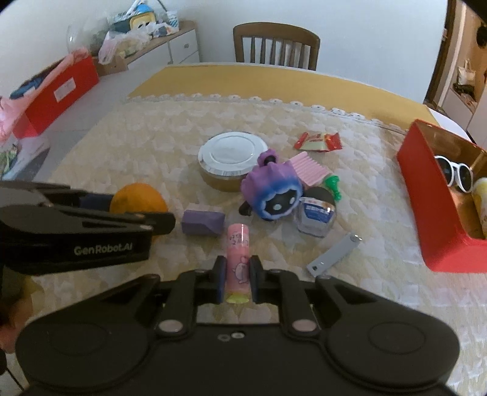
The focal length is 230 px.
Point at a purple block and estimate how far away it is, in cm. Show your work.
Location: (202, 222)
Edges: (181, 222), (224, 224)
Size in the image = sqrt((224 - 181)^2 + (224 - 222)^2) = 43 px
Physical size ≈ 3.8 cm
Distance from the camera = focal length * physical size / size in the image = 230 * 3.8 / 43 = 20.3 cm
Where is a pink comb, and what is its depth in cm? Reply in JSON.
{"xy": [307, 172], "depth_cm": 23.1}
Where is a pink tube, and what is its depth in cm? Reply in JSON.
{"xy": [238, 262], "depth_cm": 13.1}
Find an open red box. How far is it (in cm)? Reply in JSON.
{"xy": [426, 195], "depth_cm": 17.9}
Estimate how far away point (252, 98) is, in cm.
34.6
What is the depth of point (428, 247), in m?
0.17
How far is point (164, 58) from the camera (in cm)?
73.8
